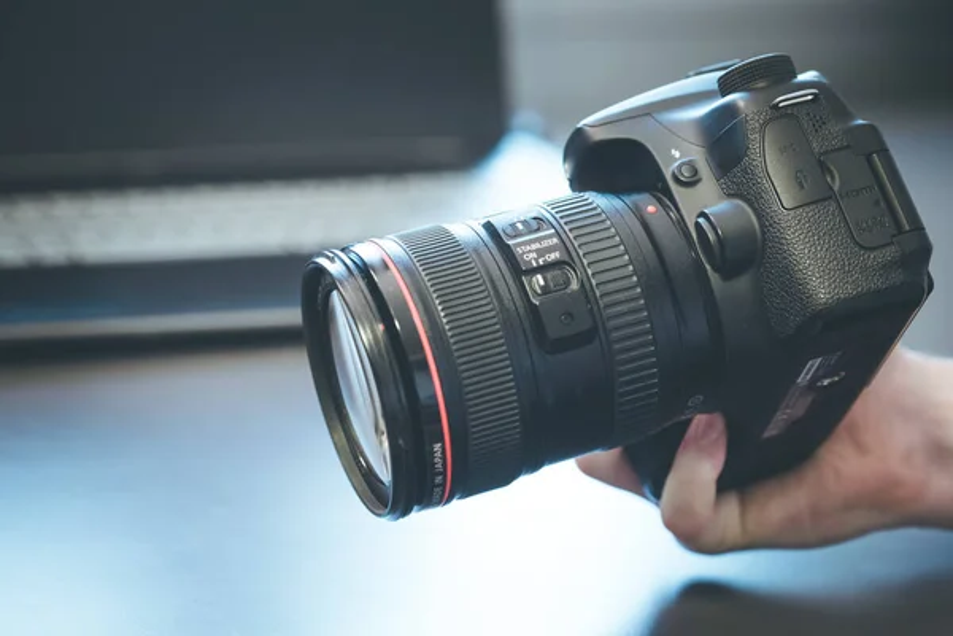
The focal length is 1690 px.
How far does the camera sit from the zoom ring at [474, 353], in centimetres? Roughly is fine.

It's about 51 cm away.

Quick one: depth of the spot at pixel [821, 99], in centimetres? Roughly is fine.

It's about 53 cm away.

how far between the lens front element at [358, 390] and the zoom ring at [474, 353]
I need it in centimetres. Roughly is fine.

About 6 cm, straight-line.

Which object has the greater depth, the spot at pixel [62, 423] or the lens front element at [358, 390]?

The spot at pixel [62, 423] is further away.

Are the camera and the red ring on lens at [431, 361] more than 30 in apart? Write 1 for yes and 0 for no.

0

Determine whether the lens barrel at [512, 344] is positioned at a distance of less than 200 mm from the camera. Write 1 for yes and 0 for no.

0

